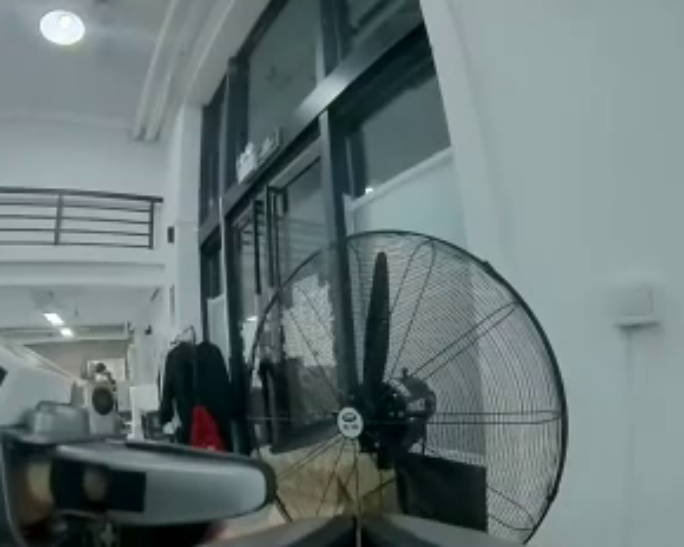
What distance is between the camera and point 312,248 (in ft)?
6.96

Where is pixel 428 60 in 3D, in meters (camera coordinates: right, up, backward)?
(0.382, 1.004, -1.564)

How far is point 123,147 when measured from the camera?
179.52 inches

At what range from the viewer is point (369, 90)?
5.940ft

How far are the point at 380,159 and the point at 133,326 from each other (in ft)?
13.90

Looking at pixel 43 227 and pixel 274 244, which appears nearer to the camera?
pixel 274 244

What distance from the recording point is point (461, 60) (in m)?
0.95

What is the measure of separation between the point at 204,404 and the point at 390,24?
9.194 feet

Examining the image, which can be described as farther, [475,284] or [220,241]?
[220,241]

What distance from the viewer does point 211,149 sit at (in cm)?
409.2

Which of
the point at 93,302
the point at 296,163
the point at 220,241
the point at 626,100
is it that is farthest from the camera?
the point at 93,302

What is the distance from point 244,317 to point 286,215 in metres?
1.02

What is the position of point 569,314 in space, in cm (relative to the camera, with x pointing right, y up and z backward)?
(48.4, -7.2, -67.2)

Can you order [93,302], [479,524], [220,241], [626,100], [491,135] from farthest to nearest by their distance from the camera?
[93,302], [220,241], [491,135], [626,100], [479,524]

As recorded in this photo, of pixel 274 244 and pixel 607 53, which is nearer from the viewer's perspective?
pixel 607 53

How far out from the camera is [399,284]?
74.2 cm

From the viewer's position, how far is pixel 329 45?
2.18m

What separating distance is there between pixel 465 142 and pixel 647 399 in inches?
29.60

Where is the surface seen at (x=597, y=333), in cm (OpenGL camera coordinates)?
(52.1, -10.4, -61.7)

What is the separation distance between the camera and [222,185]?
11.219 ft

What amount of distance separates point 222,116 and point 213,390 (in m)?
2.83

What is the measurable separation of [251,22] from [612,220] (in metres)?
3.89

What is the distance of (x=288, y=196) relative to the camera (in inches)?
96.46
